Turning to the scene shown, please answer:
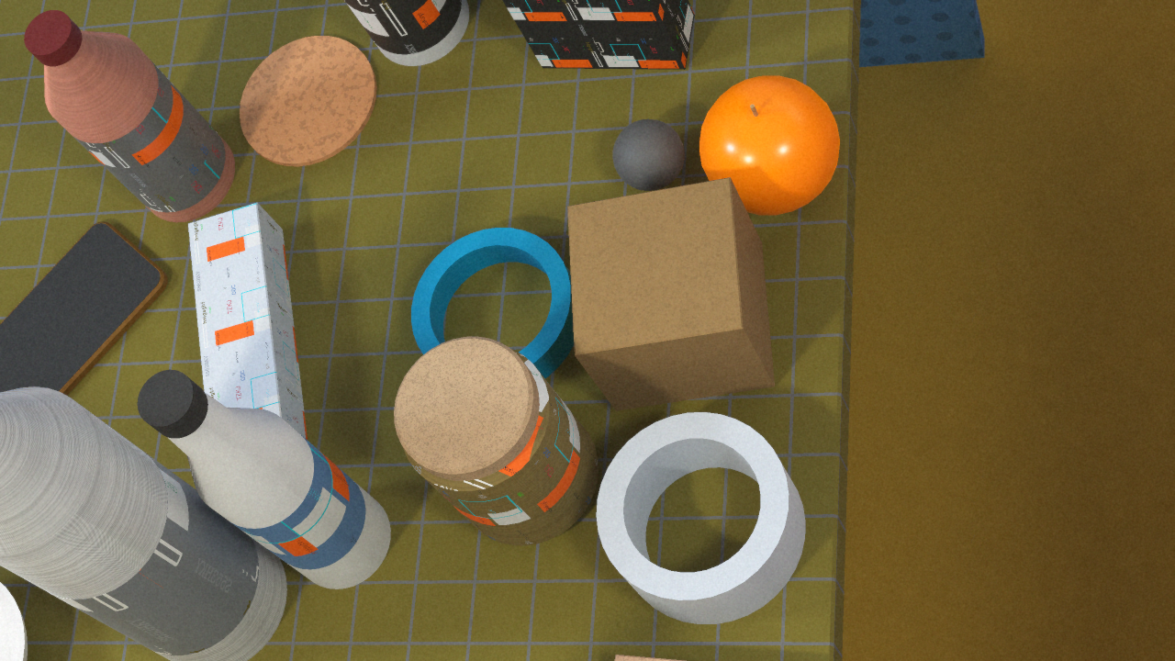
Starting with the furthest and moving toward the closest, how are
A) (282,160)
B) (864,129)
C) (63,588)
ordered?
(864,129) > (282,160) > (63,588)

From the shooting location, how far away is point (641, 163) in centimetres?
124.2

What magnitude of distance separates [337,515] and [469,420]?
10.8 centimetres

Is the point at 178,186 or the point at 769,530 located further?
the point at 178,186

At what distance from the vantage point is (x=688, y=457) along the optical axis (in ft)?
3.868

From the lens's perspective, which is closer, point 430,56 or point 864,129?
point 430,56

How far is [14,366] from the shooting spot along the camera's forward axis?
4.419 ft

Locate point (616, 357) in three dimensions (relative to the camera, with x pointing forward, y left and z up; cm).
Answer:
(115.6, -1.6, -1.5)

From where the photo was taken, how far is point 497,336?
1267 millimetres

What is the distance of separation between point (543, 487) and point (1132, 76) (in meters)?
0.970

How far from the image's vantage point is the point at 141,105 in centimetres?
125.9

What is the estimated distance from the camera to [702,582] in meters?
1.119

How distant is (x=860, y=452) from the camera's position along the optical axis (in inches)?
72.34

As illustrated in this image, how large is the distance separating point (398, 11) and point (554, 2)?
11.0 centimetres

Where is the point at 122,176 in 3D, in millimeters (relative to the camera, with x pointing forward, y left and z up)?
(1312, 288, 95)

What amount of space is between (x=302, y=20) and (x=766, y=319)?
0.401 meters

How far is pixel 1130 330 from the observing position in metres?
1.812
